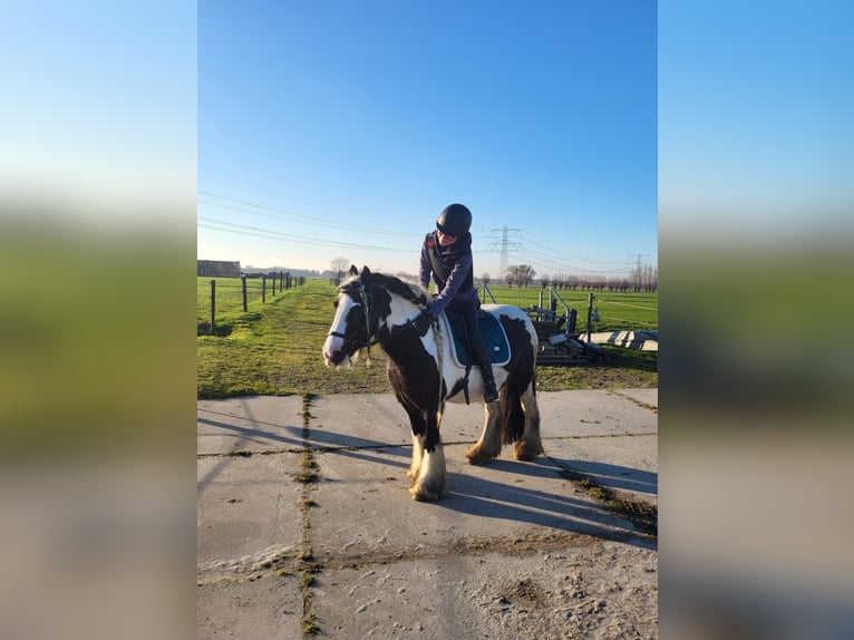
Whats the length of the rider's boot @ (486, 374)
=> Around 1.3 ft.
length the concrete slab @ (447, 516) please
=> Around 6.8 ft.
Give me the depth of the concrete slab @ (447, 516).
=> Around 11.8 ft.
